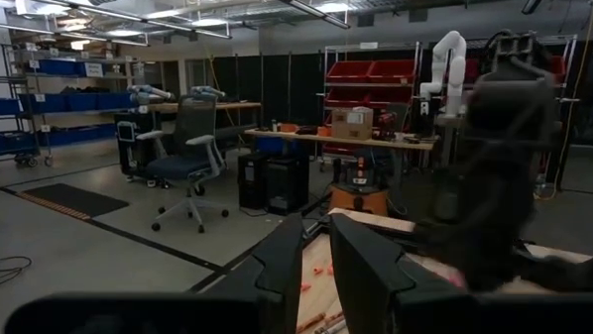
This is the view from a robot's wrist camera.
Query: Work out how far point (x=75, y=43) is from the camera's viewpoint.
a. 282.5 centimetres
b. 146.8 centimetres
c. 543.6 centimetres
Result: c
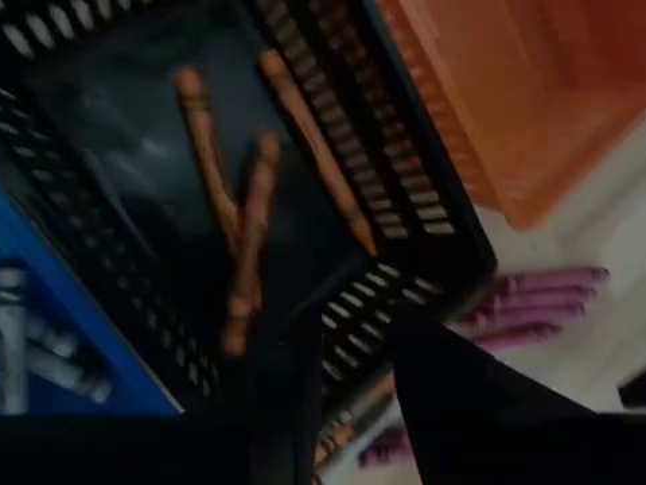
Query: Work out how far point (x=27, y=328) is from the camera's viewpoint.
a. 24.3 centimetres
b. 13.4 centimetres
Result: b
